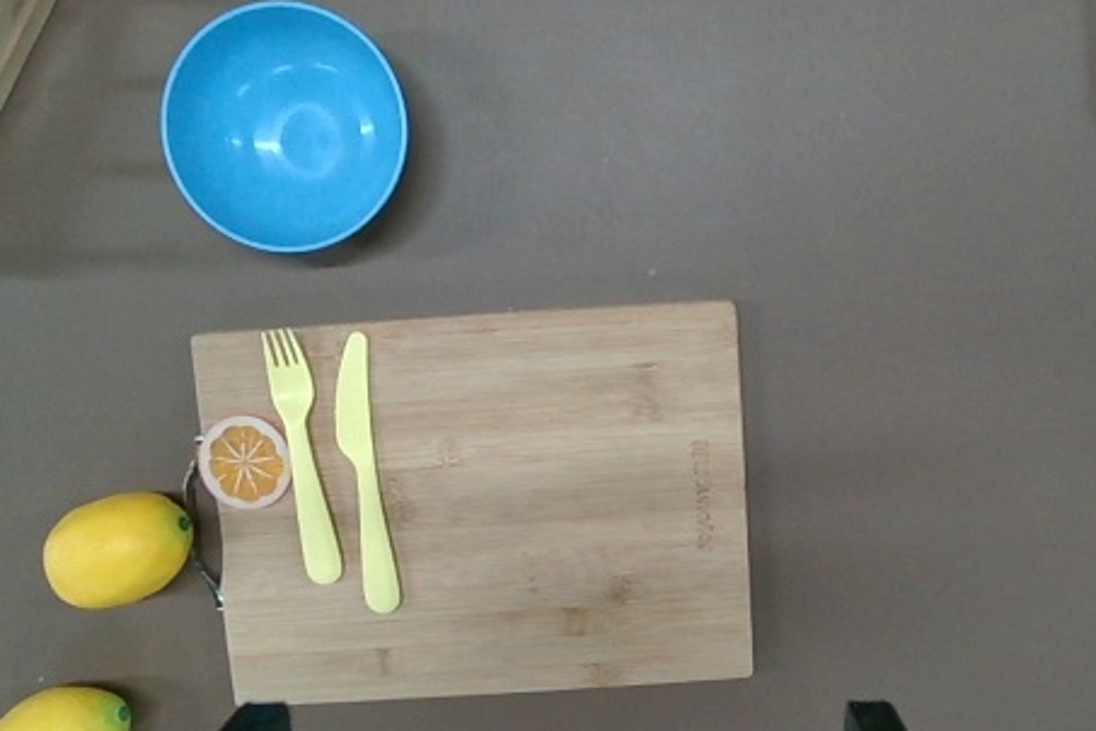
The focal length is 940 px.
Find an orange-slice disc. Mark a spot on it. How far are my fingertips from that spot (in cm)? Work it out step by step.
Where the fingertips would meet: at (570, 723), depth ~ 16.4 cm
Orange-slice disc: at (243, 456), depth ~ 56.7 cm
Ahead = object depth - fingertip depth = 56.7 - 16.4 = 40.3 cm
Right of the fingertips ~ -22.4 cm
Down from the fingertips ~ -0.9 cm
Distance = sqrt(ahead**2 + right**2 + down**2) = sqrt(40.3**2 + (-22.4)**2 + (-0.9)**2) = 46.1 cm
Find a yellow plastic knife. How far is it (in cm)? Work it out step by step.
Location: (356, 424)
Opposite edges: (346, 341), (381, 610)
Size in pixels = sqrt((381 - 346)**2 + (610 - 341)**2) = 271 px
True size ~ 16.7 cm
Distance from the camera = focal length * true size / size in pixels = 940 * 16.7 / 271 = 57.9 cm
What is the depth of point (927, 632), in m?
0.599
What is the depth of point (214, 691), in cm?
60.2
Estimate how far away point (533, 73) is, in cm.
55.8
